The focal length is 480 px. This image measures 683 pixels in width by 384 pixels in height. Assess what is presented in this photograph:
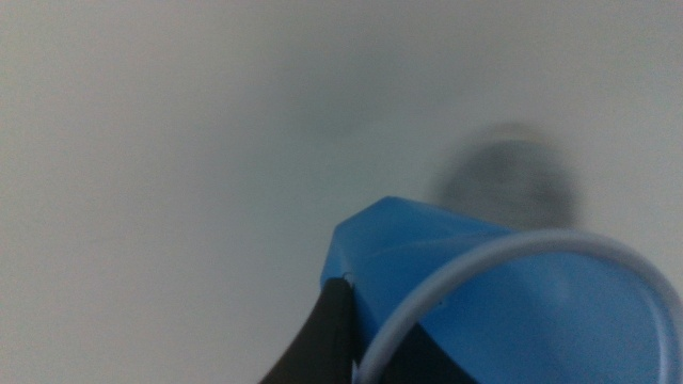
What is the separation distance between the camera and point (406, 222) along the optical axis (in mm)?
228

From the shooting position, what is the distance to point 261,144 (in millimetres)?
222

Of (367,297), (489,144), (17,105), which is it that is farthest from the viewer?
(489,144)

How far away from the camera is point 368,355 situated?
86 millimetres

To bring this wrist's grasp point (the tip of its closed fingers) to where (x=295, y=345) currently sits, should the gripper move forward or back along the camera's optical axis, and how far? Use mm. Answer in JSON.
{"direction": "back", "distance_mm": 33}

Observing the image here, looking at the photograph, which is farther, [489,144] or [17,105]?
[489,144]

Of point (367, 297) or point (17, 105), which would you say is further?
point (17, 105)

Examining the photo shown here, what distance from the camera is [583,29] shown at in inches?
9.97

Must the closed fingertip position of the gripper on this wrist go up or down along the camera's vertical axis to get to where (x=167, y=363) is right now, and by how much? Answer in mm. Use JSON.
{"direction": "down", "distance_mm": 45}

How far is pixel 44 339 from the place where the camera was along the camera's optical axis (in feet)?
0.664

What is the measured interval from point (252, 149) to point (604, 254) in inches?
7.20

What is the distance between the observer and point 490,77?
0.801 feet

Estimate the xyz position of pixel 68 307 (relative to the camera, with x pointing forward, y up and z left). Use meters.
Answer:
(0.204, -0.048, 0.117)

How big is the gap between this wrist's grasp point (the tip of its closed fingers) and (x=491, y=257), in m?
0.092

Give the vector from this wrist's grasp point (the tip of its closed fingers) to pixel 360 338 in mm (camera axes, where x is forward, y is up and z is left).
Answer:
(-19, -1, 1)

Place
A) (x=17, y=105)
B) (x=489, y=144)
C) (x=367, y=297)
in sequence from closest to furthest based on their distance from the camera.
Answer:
(x=367, y=297), (x=17, y=105), (x=489, y=144)

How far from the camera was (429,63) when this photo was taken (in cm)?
23.7

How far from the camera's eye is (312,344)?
0.279 ft

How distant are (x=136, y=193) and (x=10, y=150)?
51 millimetres

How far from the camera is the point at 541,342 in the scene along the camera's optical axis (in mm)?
181

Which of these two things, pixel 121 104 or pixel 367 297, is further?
pixel 121 104

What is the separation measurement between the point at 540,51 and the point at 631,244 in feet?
0.377

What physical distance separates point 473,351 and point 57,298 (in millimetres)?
170

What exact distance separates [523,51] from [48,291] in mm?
247

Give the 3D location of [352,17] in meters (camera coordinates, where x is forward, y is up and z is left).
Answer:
(0.230, 0.084, -0.003)

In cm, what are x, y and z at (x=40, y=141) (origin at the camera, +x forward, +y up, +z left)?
(20.1, 2.2, 12.7)

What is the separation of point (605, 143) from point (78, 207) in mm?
259
